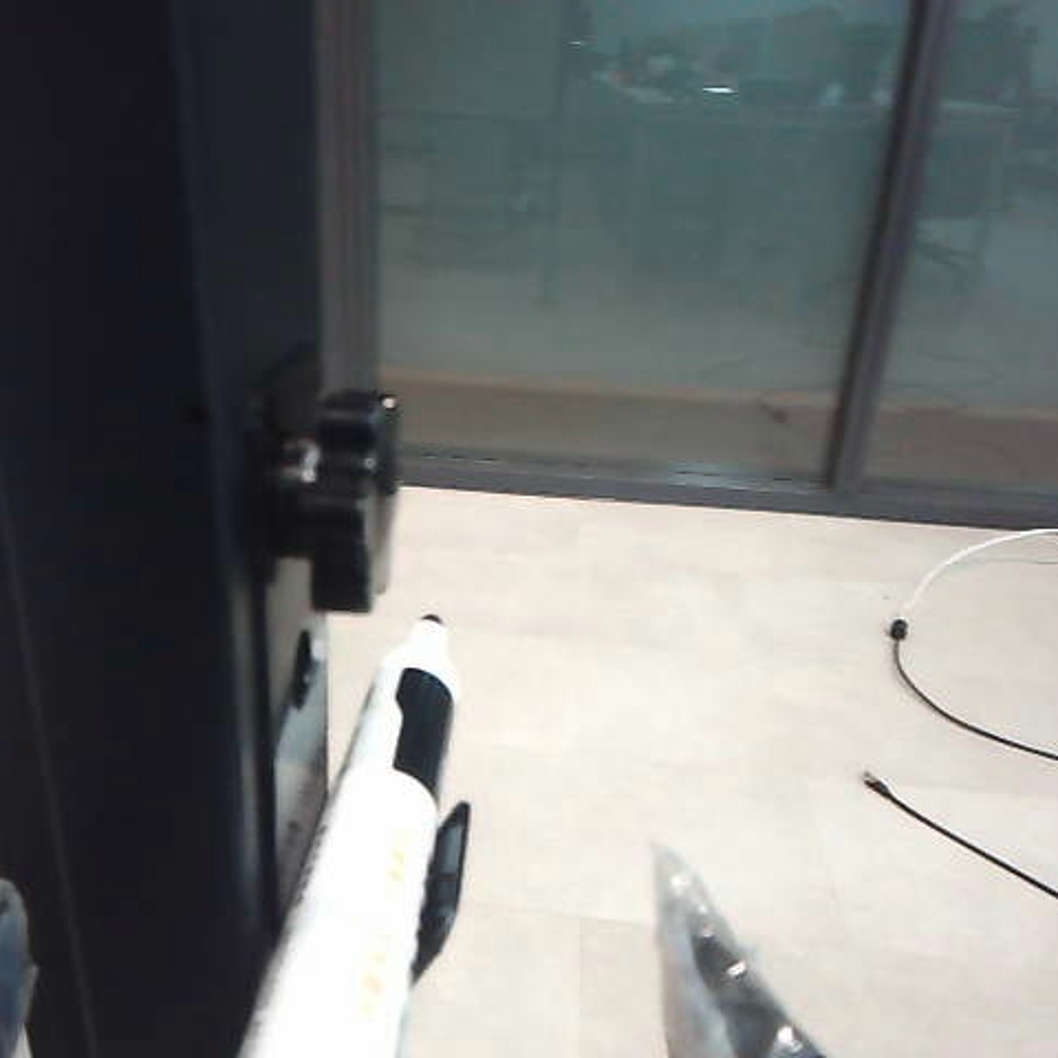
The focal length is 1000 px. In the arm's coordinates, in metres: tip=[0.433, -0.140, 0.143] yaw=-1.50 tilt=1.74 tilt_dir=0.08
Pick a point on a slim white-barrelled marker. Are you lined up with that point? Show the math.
Slim white-barrelled marker: at (378, 851)
Spot straight below the gripper: (339, 992)
Error right in the picture ≈ 0.002 m
Error up in the picture ≈ 0.020 m
Picture right, in the arm's axes = (cos(yaw), sin(yaw)) = (cos(-1.50), sin(-1.50)) = (0.071, -0.997)
Picture up, in the arm's axes = (-sin(yaw), cos(yaw)) = (0.997, 0.071)
Move = error right * picture right + error up * picture up = 0.002 * (0.071, -0.997) + 0.020 * (0.997, 0.071) = (0.020, -0.001) m
Target = tip + move = (0.433, -0.140) + (0.020, -0.001) = (0.453, -0.141) m
Distance to move = sqrt(0.020^2 + (-0.001)^2) = 0.02002 m
Lined up (within 0.02 m)? 0.02002 >= 0.02, so no
